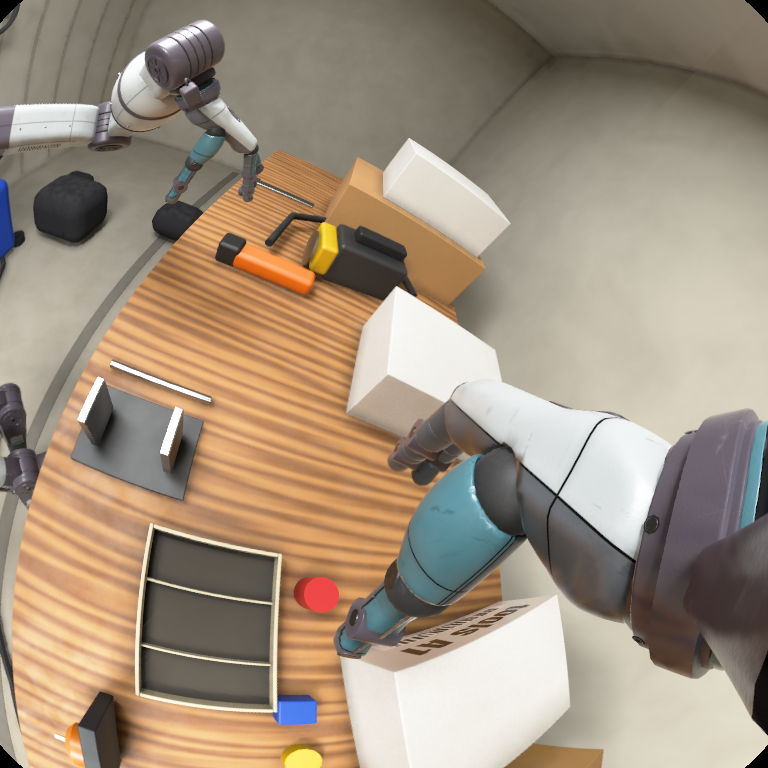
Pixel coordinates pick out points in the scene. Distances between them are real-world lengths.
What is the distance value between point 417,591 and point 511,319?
1.404 metres

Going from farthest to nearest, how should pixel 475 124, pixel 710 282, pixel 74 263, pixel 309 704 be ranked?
pixel 475 124, pixel 74 263, pixel 710 282, pixel 309 704

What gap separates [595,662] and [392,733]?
721 mm

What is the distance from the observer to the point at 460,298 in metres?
1.737

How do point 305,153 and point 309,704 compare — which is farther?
point 305,153

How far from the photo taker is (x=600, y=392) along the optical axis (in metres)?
0.861

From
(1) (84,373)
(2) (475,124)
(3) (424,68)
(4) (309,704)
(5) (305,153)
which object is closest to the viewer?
(4) (309,704)

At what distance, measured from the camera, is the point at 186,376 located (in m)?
0.493

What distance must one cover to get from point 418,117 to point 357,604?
10.637 feet

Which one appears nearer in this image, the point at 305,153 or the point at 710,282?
the point at 710,282

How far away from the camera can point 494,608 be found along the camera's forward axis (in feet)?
1.762

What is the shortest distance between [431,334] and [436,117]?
274.5cm

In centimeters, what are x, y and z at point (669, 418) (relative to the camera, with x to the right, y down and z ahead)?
(79.4, 9.6, 62.8)

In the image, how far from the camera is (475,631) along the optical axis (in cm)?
39.9

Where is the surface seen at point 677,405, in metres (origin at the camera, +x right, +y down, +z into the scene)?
(0.815, 0.060, 0.615)

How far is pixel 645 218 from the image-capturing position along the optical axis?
79.0 cm

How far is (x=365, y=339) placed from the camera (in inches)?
29.78

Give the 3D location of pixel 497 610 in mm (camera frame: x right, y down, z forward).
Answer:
(235, 468, 511)

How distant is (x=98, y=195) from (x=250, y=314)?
1754 millimetres

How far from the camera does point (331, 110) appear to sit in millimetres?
2080

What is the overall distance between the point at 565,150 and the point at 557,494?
2013 mm

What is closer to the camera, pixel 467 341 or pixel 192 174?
pixel 192 174

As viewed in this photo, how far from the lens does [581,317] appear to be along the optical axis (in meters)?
1.001
